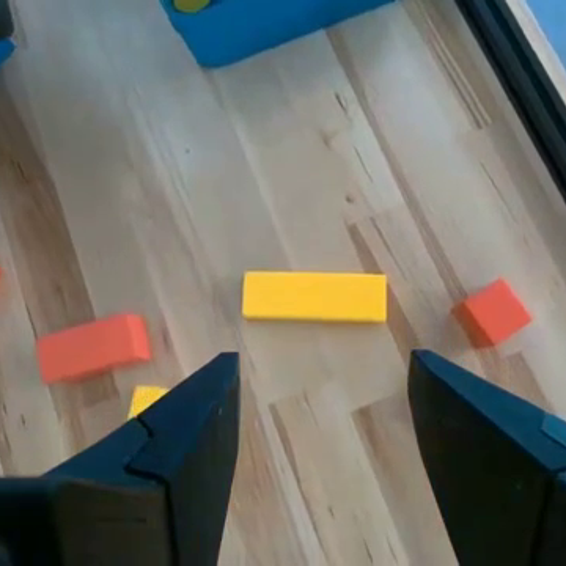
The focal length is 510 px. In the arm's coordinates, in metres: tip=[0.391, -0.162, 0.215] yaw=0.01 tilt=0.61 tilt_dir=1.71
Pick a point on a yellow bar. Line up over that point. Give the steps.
Yellow bar: pixel (316, 296)
Where the gripper would land: (328, 396)
Offset right in the image ≈ -0.006 m
Offset up in the image ≈ 0.062 m
Image right, in the arm's axes = (cos(yaw), sin(yaw)) = (cos(0.01), sin(0.01)) = (1.000, 0.010)
Image up, in the arm's axes = (-sin(yaw), cos(yaw)) = (-0.010, 1.000)
Move = offset right × image right + offset up × image up = -0.006 × (1.000, 0.010) + 0.062 × (-0.010, 1.000) = (-0.007, 0.062) m
Goal = tip + move = (0.391, -0.162) + (-0.007, 0.062) = (0.384, -0.100) m
Distance to move = √((-0.007)² + 0.062²) = 0.062 m
Lined up before the move (within 0.02 m)? 0.062 ≥ 0.02, so no
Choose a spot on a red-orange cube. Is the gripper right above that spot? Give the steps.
Red-orange cube: pixel (492, 312)
Where the gripper would land: (328, 396)
Offset right in the image ≈ 0.096 m
Offset up in the image ≈ 0.047 m
Image right, in the arm's axes = (cos(yaw), sin(yaw)) = (cos(0.01), sin(0.01)) = (1.000, 0.010)
Image up, in the arm's axes = (-sin(yaw), cos(yaw)) = (-0.010, 1.000)
Move = offset right × image right + offset up × image up = 0.096 × (1.000, 0.010) + 0.047 × (-0.010, 1.000) = (0.096, 0.048) m
Goal = tip + move = (0.391, -0.162) + (0.096, 0.048) = (0.487, -0.114) m
Distance to move = √(0.096² + 0.048²) = 0.107 m
Lined up (within 0.02 m)? 0.107 ≥ 0.02, so no
